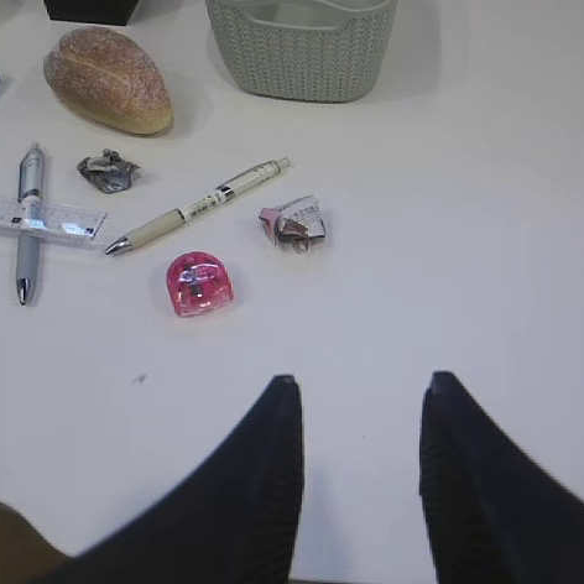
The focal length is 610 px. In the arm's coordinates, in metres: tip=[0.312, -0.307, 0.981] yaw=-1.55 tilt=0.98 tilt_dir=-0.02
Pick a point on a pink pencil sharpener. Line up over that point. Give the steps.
Pink pencil sharpener: at (199, 286)
Going straight down, the gripper lands at: (324, 545)
Error right in the image ≈ -0.080 m
Error up in the image ≈ 0.147 m
Image right, in the arm's axes = (cos(yaw), sin(yaw)) = (cos(-1.55), sin(-1.55)) = (0.021, -1.000)
Image up, in the arm's axes = (-sin(yaw), cos(yaw)) = (1.000, 0.021)
Move = error right · image right + error up · image up = -0.080 · (0.021, -1.000) + 0.147 · (1.000, 0.021) = (0.145, 0.083) m
Goal = tip + move = (0.312, -0.307) + (0.145, 0.083) = (0.457, -0.224) m
Length of the move = √(0.145² + 0.083²) = 0.167 m
Lined up to begin with (within 0.02 m)? 0.167 ≥ 0.02, so no
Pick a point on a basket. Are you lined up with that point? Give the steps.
Basket: at (302, 46)
Going straight down, the gripper lands at: (324, 545)
Error right in the image ≈ -0.025 m
Error up in the image ≈ 0.348 m
Image right, in the arm's axes = (cos(yaw), sin(yaw)) = (cos(-1.55), sin(-1.55)) = (0.021, -1.000)
Image up, in the arm's axes = (-sin(yaw), cos(yaw)) = (1.000, 0.021)
Move = error right · image right + error up · image up = -0.025 · (0.021, -1.000) + 0.348 · (1.000, 0.021) = (0.347, 0.032) m
Goal = tip + move = (0.312, -0.307) + (0.347, 0.032) = (0.659, -0.275) m
Length of the move = √(0.347² + 0.032²) = 0.348 m
Lined up (within 0.02 m)? 0.348 ≥ 0.02, so no
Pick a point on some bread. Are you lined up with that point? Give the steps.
Bread: at (107, 81)
Going straight down, the gripper lands at: (324, 545)
Error right in the image ≈ -0.164 m
Error up in the image ≈ 0.306 m
Image right, in the arm's axes = (cos(yaw), sin(yaw)) = (cos(-1.55), sin(-1.55)) = (0.021, -1.000)
Image up, in the arm's axes = (-sin(yaw), cos(yaw)) = (1.000, 0.021)
Move = error right · image right + error up · image up = -0.164 · (0.021, -1.000) + 0.306 · (1.000, 0.021) = (0.303, 0.170) m
Goal = tip + move = (0.312, -0.307) + (0.303, 0.170) = (0.615, -0.137) m
Length of the move = √(0.303² + 0.170²) = 0.347 m
Lined up (within 0.02 m)? 0.347 ≥ 0.02, so no
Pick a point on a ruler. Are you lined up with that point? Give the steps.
Ruler: at (35, 218)
Going straight down, the gripper lands at: (324, 545)
Error right in the image ≈ -0.197 m
Error up in the image ≈ 0.203 m
Image right, in the arm's axes = (cos(yaw), sin(yaw)) = (cos(-1.55), sin(-1.55)) = (0.021, -1.000)
Image up, in the arm's axes = (-sin(yaw), cos(yaw)) = (1.000, 0.021)
Move = error right · image right + error up · image up = -0.197 · (0.021, -1.000) + 0.203 · (1.000, 0.021) = (0.199, 0.201) m
Goal = tip + move = (0.312, -0.307) + (0.199, 0.201) = (0.511, -0.106) m
Length of the move = √(0.199² + 0.201²) = 0.283 m
Lined up (within 0.02 m)? 0.283 ≥ 0.02, so no
